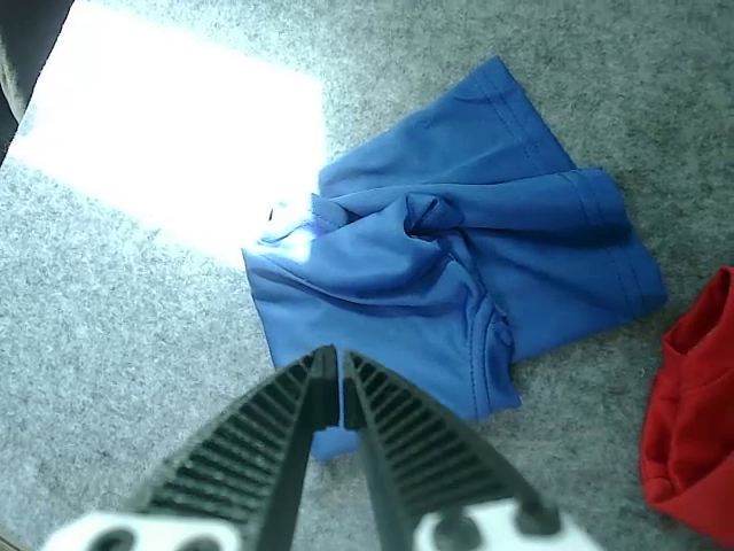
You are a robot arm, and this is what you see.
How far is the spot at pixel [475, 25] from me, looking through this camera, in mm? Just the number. 309
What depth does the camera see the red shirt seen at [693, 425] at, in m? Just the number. 0.242
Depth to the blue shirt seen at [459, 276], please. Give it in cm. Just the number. 27.0
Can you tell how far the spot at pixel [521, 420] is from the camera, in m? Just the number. 0.286
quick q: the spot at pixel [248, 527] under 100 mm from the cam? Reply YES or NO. YES
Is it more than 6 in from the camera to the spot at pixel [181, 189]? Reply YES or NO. YES
